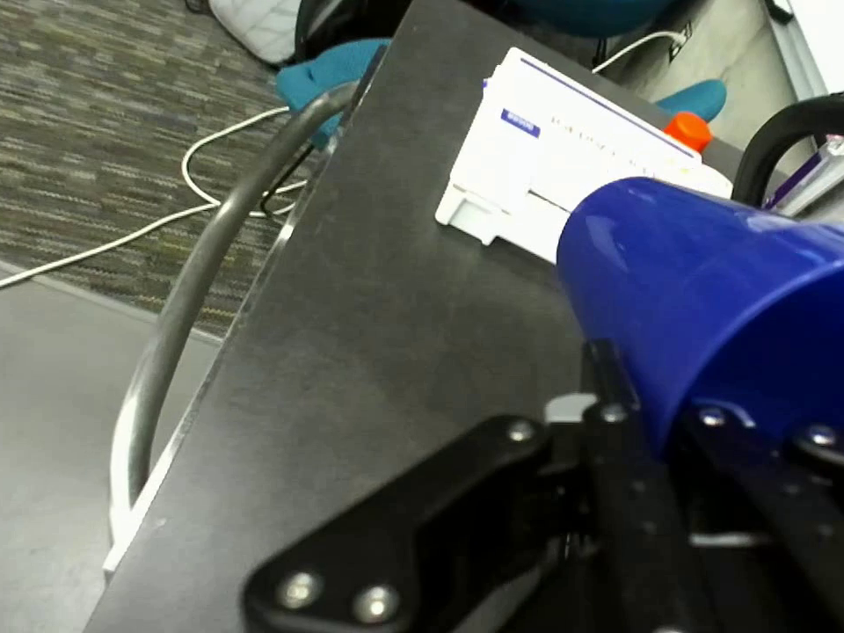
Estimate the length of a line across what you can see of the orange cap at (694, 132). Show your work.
Real size ≈ 5.2 cm
Edges: (672, 118), (709, 142)
Size in the image = √((709 - 672)² + (142 - 118)²) = 44 px
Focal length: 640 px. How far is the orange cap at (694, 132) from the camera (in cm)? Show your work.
Depth = focal length × real size / size in the image = 640 × 5.2 / 44 = 75.6 cm
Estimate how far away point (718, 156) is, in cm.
83.2
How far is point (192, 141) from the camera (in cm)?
165.4
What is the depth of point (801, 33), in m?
1.362
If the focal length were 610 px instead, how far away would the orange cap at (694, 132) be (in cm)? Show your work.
Depth = focal length × real size / size in the image = 610 × 5.2 / 44 = 72.1 cm
